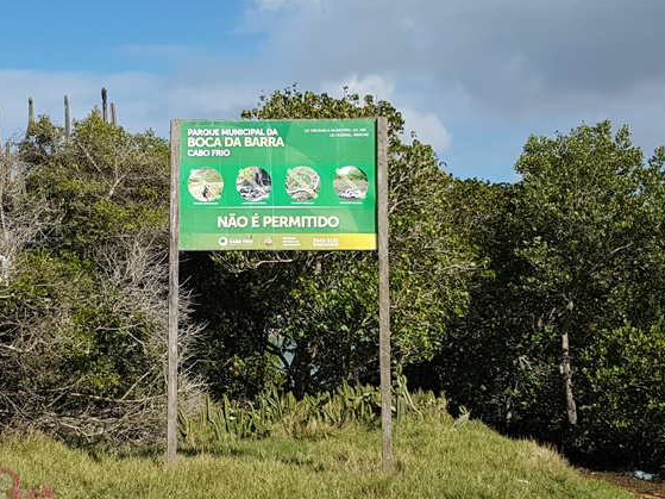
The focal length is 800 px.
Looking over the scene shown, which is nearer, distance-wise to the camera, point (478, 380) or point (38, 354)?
point (38, 354)

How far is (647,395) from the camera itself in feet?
49.2

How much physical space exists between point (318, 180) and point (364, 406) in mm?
4917

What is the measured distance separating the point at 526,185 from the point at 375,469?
10524 millimetres

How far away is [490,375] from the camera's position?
62.2ft

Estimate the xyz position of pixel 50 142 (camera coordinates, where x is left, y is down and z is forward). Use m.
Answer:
(6.90, -2.62, 19.53)

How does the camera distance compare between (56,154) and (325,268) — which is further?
(56,154)

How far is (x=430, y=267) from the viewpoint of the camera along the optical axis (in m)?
14.8

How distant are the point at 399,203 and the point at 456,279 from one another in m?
1.96

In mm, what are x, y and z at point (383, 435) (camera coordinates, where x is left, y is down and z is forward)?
(-563, 2042, 8811)

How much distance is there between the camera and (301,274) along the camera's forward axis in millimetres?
14599

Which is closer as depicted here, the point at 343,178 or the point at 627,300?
the point at 343,178

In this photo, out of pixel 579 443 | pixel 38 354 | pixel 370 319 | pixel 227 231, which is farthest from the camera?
pixel 579 443

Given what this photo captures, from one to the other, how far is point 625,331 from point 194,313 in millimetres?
8781

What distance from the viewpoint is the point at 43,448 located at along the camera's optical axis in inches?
387

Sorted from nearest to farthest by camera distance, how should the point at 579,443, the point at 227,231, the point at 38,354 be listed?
the point at 227,231 < the point at 38,354 < the point at 579,443

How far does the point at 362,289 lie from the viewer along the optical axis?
13.4 m

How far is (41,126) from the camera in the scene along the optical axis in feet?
64.1

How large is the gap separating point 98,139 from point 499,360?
1048 centimetres

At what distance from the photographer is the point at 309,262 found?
14.5 m

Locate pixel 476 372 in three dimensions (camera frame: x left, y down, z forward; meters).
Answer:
(-3.39, 2.89, 18.93)

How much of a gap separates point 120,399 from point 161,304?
1.78 m

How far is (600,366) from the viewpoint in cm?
1604
